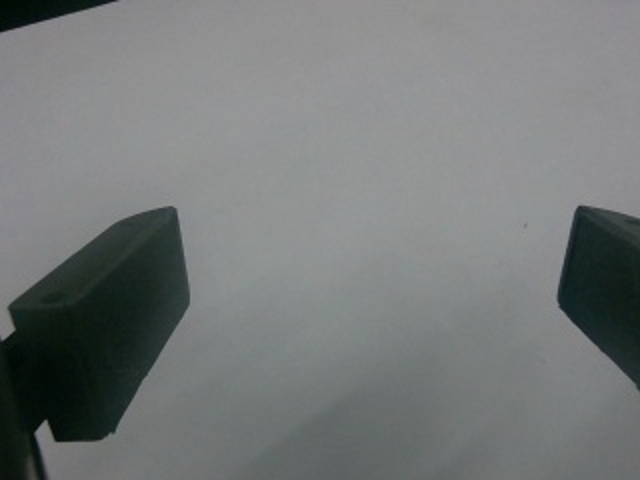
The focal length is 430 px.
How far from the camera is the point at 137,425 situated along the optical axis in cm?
13.3

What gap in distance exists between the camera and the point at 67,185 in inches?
8.48

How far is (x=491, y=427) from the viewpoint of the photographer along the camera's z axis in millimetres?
119

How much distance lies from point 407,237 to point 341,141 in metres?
0.070

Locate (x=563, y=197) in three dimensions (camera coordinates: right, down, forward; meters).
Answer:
(0.100, -0.018, 0.173)

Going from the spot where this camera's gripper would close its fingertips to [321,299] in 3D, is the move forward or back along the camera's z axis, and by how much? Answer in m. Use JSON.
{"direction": "forward", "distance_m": 0.042}

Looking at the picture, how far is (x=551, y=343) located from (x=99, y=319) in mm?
126

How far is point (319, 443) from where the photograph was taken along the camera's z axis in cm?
12.2

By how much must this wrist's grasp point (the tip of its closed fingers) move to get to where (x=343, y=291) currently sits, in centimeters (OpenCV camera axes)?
(-0.8, 1.2, 4.3)

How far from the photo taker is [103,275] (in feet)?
0.237

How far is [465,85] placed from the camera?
23.5 centimetres

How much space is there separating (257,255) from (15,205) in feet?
0.415

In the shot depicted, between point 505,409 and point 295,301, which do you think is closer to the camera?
point 505,409

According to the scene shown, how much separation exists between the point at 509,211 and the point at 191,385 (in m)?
0.135

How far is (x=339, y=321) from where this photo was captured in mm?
147

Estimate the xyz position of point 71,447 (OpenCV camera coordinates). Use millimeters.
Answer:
(-74, 62, 132)

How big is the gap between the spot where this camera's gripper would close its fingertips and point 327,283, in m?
0.049

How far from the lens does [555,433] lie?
11.5 centimetres

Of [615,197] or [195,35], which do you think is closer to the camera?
[615,197]

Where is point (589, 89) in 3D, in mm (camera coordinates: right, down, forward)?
(144, -81, 222)

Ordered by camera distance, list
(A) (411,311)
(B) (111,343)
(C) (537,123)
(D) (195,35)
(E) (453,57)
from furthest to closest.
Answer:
(D) (195,35) > (E) (453,57) > (C) (537,123) > (A) (411,311) > (B) (111,343)

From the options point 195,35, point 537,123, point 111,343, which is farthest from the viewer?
point 195,35

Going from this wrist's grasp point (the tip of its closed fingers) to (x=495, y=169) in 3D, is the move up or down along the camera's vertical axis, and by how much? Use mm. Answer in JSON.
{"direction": "up", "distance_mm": 38}

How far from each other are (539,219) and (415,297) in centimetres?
6.3

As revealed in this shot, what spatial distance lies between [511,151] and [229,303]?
142 millimetres

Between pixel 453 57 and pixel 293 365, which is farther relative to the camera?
pixel 453 57

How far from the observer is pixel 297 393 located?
0.133 m
